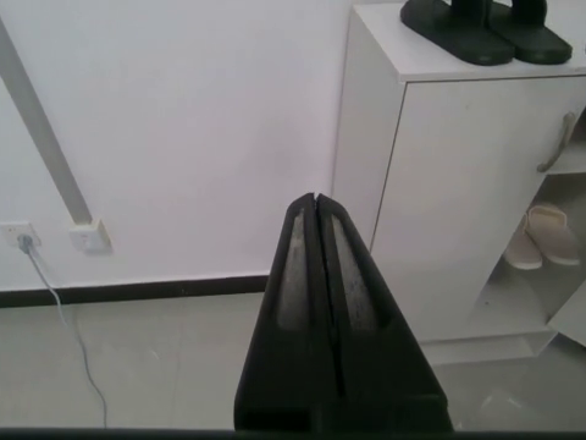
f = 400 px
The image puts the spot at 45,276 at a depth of 89.6 centimetres.
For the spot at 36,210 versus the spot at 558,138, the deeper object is the spot at 36,210.
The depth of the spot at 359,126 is 58.6 centimetres.
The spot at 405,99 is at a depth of 42.8 centimetres.
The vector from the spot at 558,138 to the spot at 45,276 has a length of 101.2 centimetres.
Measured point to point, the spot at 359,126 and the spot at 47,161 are 54.2 centimetres apart.
